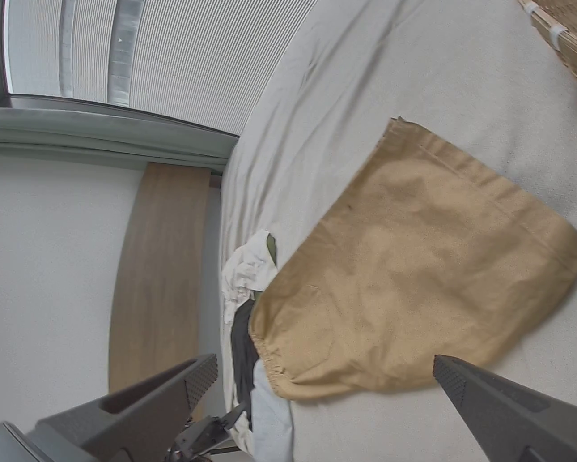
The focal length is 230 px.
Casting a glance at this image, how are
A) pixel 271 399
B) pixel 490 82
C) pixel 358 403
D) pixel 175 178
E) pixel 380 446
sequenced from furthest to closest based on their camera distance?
pixel 175 178 → pixel 271 399 → pixel 358 403 → pixel 380 446 → pixel 490 82

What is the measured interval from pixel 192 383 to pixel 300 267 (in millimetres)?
297

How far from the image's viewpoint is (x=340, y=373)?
0.859ft

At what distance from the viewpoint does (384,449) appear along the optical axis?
0.646 feet

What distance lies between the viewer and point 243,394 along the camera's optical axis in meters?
0.540

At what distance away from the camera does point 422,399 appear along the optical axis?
0.176 metres

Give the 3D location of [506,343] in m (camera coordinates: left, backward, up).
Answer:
(-0.160, -0.114, -0.084)

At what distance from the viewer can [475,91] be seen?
6.51 inches

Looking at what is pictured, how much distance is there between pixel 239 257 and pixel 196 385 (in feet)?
1.930

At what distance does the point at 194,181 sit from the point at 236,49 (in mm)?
750

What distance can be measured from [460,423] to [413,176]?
0.253 meters

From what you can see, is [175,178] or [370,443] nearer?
[370,443]

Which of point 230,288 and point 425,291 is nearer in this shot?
point 425,291

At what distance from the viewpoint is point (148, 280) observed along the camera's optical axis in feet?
3.236

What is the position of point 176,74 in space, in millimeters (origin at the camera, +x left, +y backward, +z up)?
(577, -988, 769)

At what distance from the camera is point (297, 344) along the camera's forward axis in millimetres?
358

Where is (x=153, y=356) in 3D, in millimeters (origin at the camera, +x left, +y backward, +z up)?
(581, -834, -507)

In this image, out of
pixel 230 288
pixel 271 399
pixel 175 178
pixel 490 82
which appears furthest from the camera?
pixel 175 178

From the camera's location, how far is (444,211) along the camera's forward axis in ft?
0.594

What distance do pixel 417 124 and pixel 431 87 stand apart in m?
0.058

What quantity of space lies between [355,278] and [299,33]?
0.902 meters

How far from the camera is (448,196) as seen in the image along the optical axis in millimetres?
180
